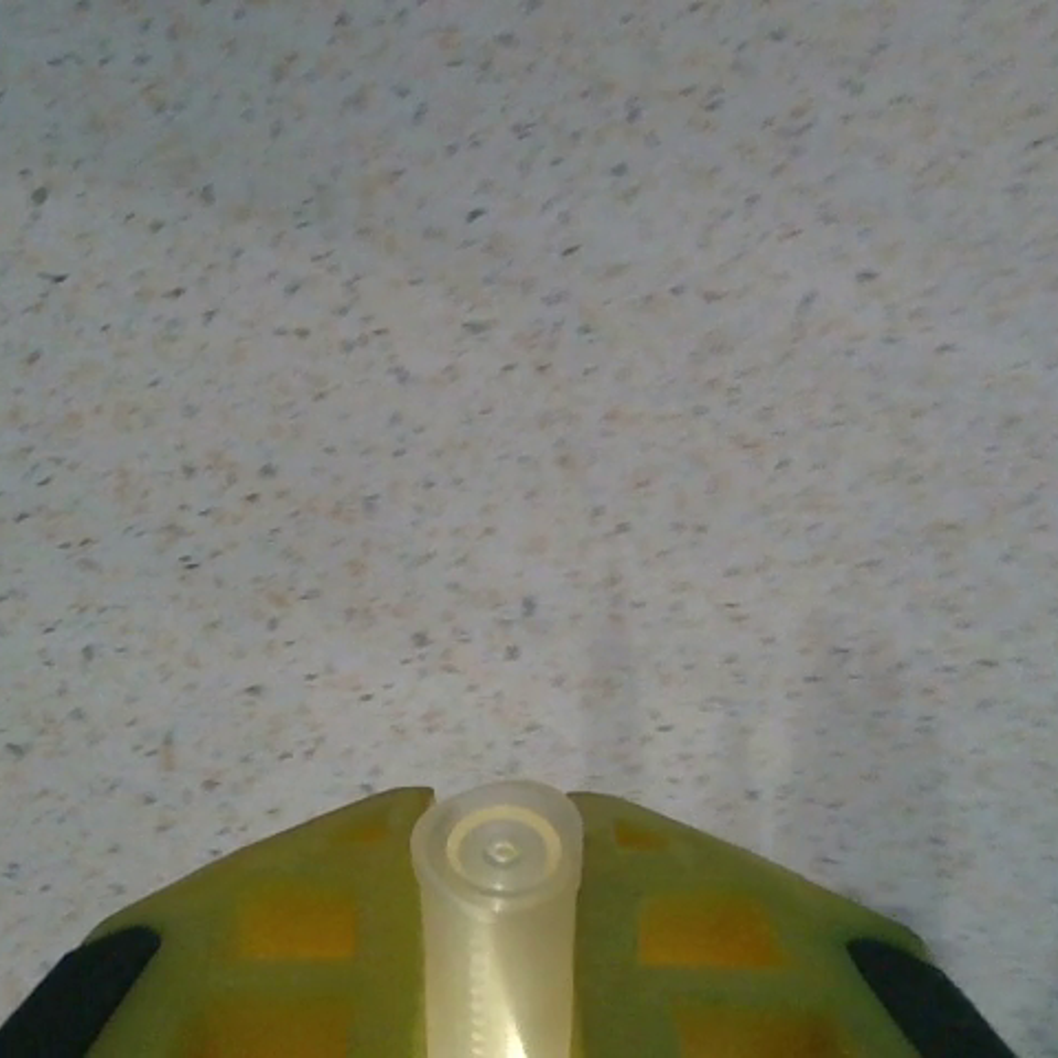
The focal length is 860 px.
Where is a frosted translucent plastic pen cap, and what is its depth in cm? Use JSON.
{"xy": [494, 847], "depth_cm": 7.7}
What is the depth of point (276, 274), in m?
0.188
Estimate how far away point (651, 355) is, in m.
0.207
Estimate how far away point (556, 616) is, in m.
0.207
